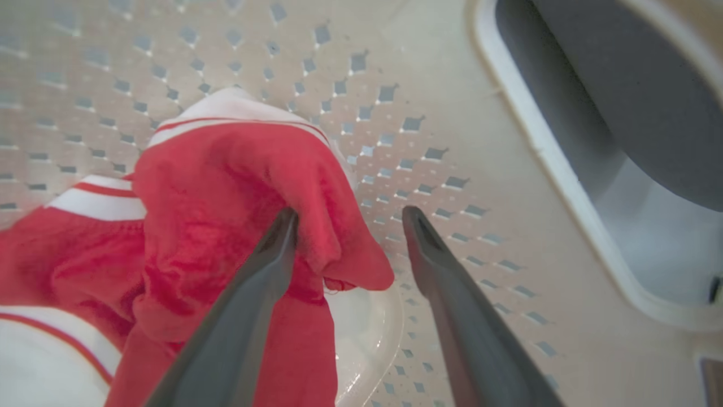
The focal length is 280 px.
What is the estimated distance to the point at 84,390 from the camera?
0.439 feet

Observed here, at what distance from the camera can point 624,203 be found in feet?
0.962

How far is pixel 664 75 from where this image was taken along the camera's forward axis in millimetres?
171

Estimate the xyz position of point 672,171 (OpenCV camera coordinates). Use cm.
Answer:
(25.8, -2.0, 21.7)

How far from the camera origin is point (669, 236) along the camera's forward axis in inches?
13.24

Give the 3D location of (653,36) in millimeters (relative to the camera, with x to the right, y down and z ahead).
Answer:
(182, -99, 161)

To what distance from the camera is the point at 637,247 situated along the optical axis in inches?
12.21

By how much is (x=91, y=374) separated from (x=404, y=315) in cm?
17.3

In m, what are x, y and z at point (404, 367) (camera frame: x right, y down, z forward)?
(0.024, 0.102, 0.161)

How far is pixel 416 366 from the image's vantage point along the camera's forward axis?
0.155m

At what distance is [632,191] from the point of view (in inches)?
11.63

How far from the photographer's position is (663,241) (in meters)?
0.332

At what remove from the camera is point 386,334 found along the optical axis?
17.4 cm
